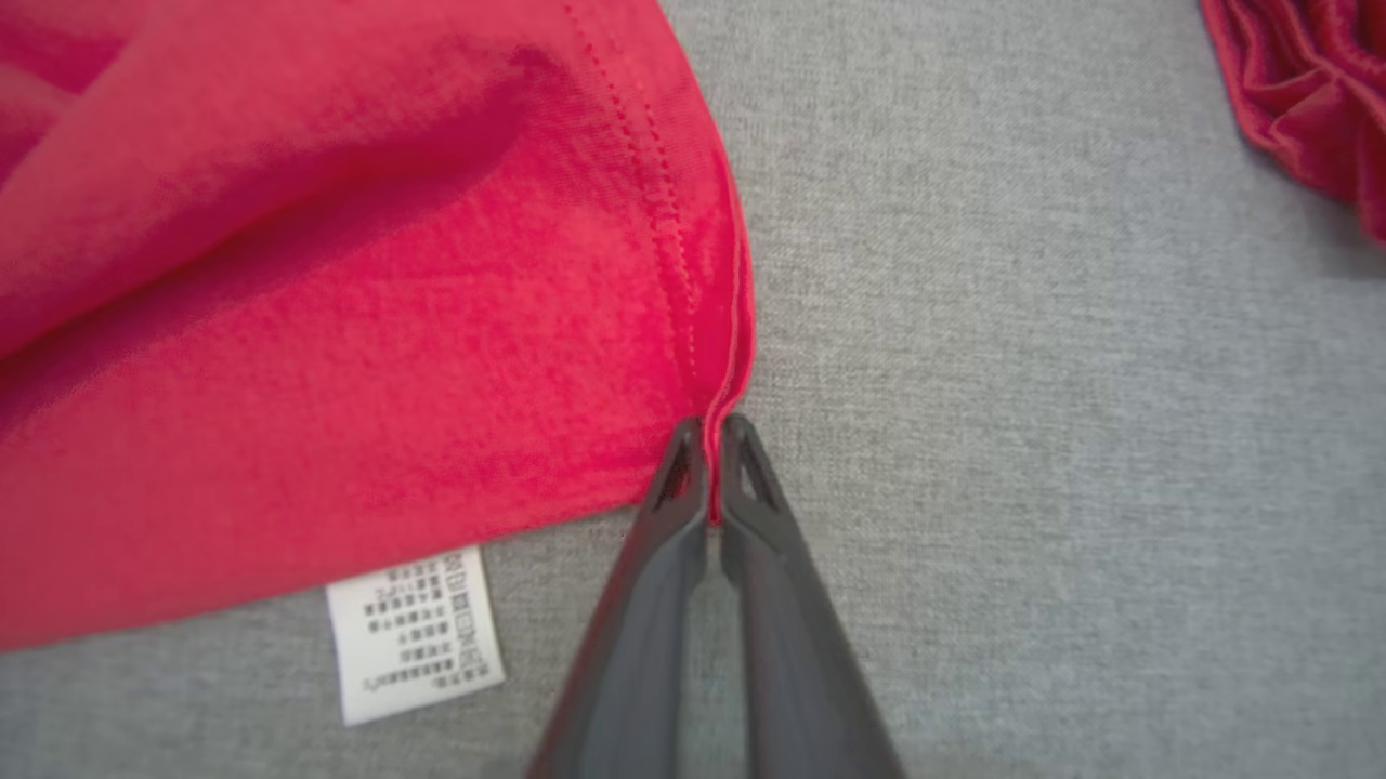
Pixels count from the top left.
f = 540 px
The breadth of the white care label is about 2.7 cm.
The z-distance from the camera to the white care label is 8.9 cm.
